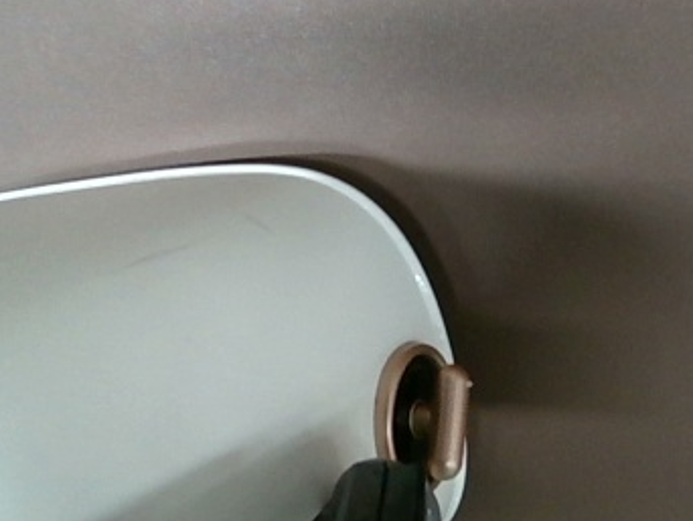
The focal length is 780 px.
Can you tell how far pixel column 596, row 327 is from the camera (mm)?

217 millimeters

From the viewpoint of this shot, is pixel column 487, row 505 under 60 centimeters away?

yes

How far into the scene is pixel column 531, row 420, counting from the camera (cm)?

23.9 centimeters

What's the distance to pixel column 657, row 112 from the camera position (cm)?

18.9 centimeters

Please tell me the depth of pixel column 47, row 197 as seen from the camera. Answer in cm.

26.7 centimeters

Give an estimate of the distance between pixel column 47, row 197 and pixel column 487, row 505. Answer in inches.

7.0 inches

